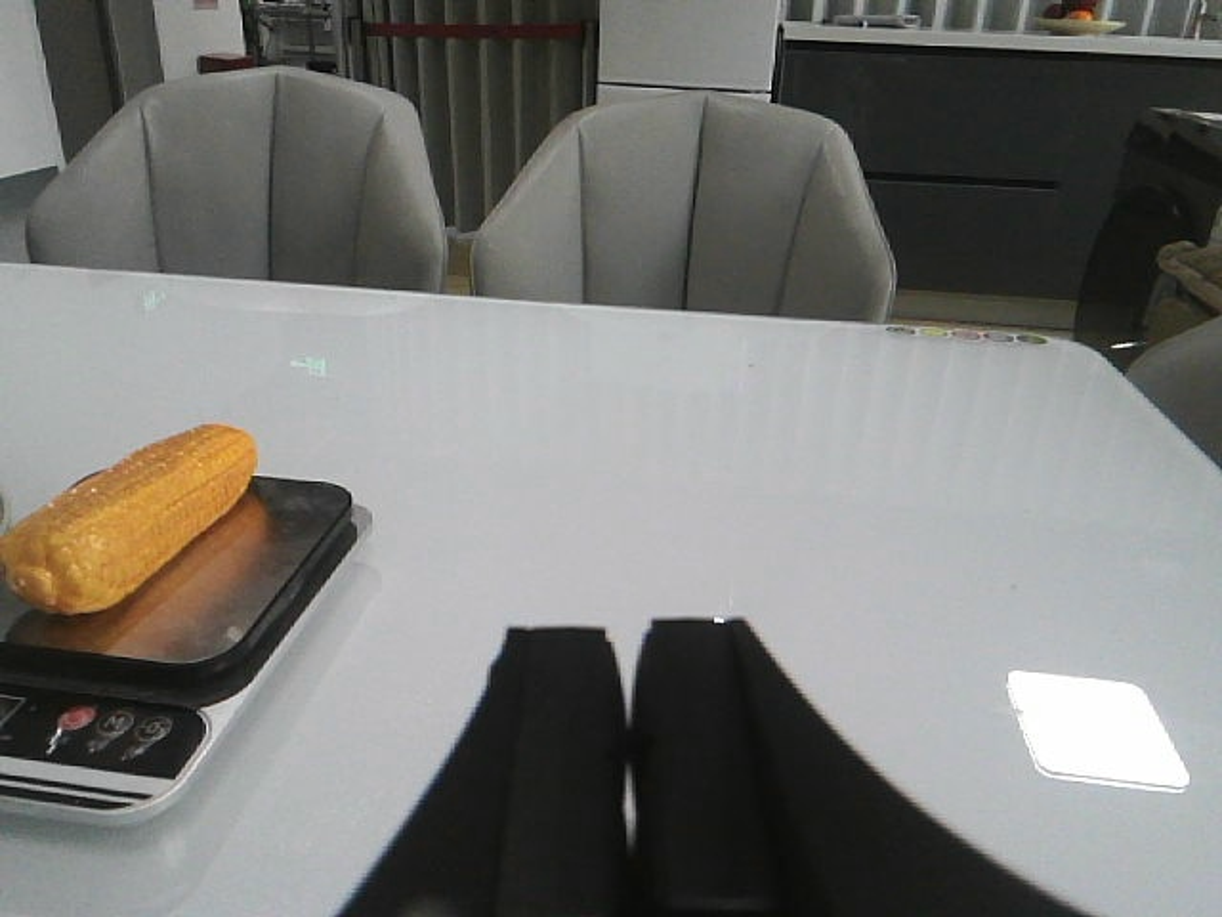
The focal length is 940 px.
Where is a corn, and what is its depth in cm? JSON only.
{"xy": [83, 553], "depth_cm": 35.1}
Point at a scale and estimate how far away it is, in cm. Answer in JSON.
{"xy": [121, 696], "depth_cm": 34.8}
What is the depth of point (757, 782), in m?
0.09
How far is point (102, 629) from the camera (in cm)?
36.3
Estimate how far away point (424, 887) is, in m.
0.07
